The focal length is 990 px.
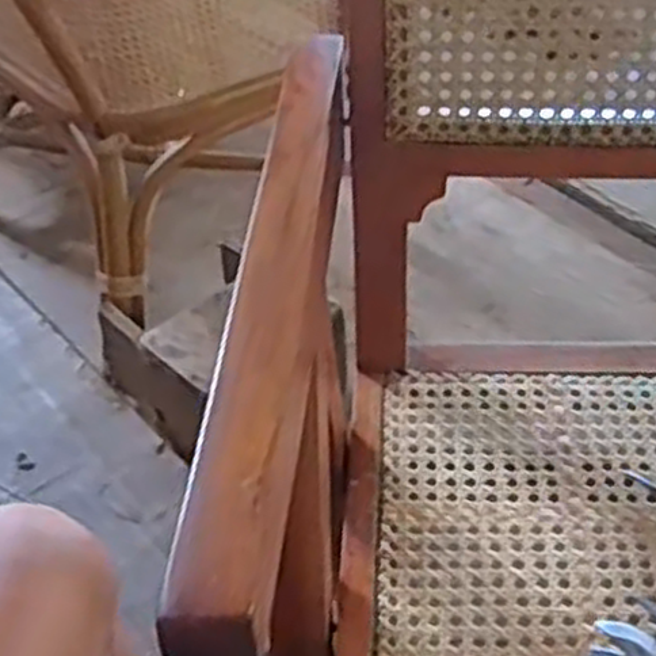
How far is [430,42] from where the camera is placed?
69.6 centimetres

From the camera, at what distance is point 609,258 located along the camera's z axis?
5.284 feet

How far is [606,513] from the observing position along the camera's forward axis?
2.351 ft

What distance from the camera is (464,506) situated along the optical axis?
0.729m

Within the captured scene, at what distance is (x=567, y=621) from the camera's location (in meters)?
0.651

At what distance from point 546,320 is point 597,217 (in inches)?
13.67

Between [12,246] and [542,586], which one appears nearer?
[542,586]

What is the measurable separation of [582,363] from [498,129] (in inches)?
9.15

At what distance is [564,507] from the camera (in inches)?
28.40

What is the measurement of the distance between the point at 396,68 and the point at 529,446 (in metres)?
0.306

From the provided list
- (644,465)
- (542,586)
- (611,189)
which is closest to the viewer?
(542,586)

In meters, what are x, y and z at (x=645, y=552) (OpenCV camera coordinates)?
(0.228, 0.161, 0.688)

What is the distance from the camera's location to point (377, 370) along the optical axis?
835mm

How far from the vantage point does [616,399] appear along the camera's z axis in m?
0.803

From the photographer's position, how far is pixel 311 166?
60.0 cm

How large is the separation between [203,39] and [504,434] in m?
0.764

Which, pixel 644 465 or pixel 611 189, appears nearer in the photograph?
pixel 644 465

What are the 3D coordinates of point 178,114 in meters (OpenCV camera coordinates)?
(-0.190, -0.280, 1.343)

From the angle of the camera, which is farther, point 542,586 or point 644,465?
point 644,465

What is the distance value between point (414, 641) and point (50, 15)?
87.5cm

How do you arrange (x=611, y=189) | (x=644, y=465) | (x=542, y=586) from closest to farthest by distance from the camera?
1. (x=542, y=586)
2. (x=644, y=465)
3. (x=611, y=189)

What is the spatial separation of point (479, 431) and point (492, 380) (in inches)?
2.33

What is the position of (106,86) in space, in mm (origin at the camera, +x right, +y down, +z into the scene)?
(-267, -299, 1279)
